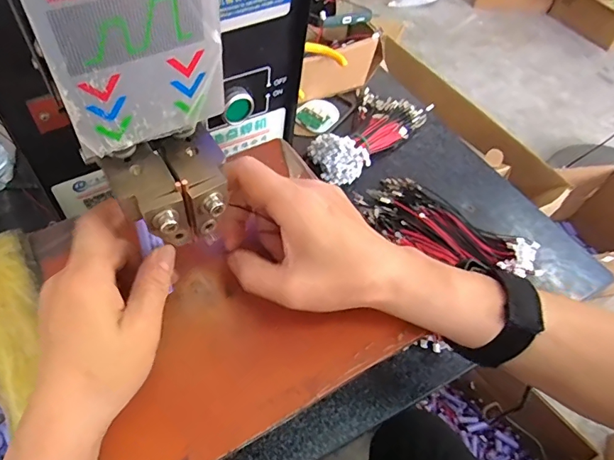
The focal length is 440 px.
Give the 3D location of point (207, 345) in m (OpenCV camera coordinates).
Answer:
(-0.059, 0.069, 0.248)

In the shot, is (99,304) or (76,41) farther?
(99,304)

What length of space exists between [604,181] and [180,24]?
1.530 m

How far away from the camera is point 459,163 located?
0.569m

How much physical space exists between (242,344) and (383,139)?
1.255 ft

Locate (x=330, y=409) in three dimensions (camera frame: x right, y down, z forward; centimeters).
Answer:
(1.9, 15.2, 36.2)

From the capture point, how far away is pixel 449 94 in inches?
47.81

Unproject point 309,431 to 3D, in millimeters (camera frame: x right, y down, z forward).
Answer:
(1, 167, 349)

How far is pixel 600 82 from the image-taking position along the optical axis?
2475mm

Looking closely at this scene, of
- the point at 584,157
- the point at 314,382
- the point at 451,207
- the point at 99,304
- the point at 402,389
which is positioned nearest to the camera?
the point at 99,304

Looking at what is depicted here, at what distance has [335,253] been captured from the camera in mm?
246

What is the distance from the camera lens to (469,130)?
1.179 m

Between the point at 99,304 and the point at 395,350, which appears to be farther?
the point at 395,350

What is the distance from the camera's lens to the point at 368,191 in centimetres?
52.0

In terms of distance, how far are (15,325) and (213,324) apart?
0.123 meters

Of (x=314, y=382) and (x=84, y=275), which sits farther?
(x=314, y=382)

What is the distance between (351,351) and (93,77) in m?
0.204

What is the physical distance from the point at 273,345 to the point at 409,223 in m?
0.273

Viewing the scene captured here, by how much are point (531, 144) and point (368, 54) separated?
72.06 inches

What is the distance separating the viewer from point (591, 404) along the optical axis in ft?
0.944

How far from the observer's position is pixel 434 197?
1.706ft

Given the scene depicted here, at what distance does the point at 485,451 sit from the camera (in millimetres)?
986

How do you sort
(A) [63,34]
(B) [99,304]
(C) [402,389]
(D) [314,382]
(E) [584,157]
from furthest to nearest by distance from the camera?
(E) [584,157] → (C) [402,389] → (D) [314,382] → (B) [99,304] → (A) [63,34]
